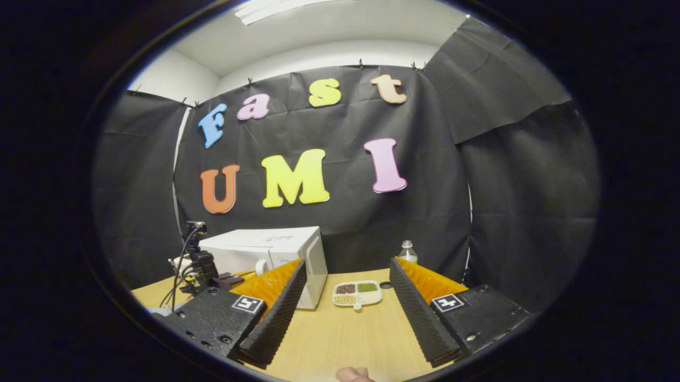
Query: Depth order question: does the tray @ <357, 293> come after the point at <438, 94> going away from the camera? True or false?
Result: false
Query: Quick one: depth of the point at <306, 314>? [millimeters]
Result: ~381 millimeters
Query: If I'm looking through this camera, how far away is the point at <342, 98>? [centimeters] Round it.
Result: ~82 centimeters
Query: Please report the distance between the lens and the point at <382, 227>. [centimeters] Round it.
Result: ~75 centimeters
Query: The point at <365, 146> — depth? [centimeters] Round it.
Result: ~79 centimeters
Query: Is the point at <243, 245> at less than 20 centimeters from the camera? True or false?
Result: false
